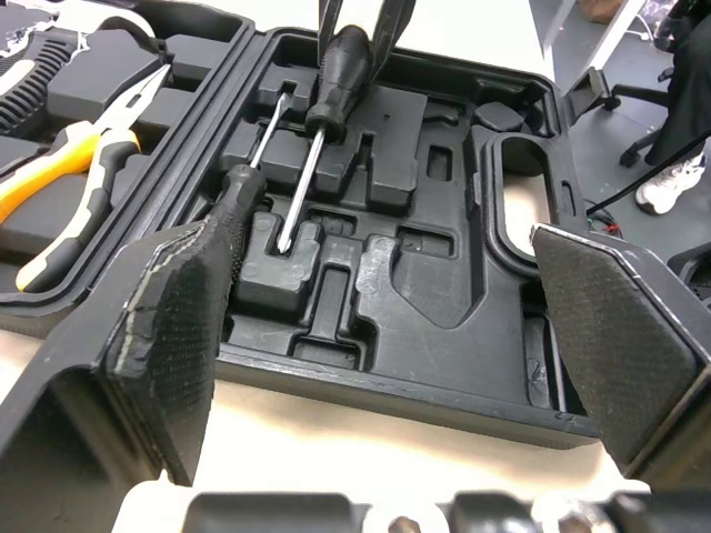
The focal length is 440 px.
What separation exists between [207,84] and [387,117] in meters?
0.101

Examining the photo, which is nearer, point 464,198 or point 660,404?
point 660,404

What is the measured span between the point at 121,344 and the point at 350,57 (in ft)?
0.665

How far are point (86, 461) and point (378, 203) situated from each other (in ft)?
0.585

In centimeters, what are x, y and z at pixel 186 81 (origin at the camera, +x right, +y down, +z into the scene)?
(-9.9, -10.6, 25.2)

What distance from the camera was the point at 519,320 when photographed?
0.181 metres

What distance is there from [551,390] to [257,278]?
0.430ft

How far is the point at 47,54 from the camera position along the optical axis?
0.235 meters

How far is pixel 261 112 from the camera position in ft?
0.829

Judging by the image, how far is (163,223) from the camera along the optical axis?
18.2 centimetres

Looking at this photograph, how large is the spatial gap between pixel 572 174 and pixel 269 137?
0.164m

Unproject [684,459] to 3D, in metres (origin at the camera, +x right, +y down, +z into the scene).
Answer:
(0.046, 0.027, 0.060)

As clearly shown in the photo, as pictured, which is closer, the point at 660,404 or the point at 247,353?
the point at 660,404

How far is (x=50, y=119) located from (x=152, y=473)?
23.1 cm

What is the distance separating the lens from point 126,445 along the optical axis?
0.201 ft

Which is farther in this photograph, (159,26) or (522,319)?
(159,26)

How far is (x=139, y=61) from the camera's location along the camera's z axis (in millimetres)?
244

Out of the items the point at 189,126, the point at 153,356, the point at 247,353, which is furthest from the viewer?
the point at 189,126

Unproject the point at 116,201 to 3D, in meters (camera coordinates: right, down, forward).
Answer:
(-0.104, -0.027, 0.189)

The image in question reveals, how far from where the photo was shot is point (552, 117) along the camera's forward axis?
10.16 inches

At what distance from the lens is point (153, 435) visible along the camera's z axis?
6.2 cm

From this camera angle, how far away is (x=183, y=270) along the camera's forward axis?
6.8 centimetres

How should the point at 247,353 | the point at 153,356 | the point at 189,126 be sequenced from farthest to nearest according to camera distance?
the point at 189,126
the point at 247,353
the point at 153,356
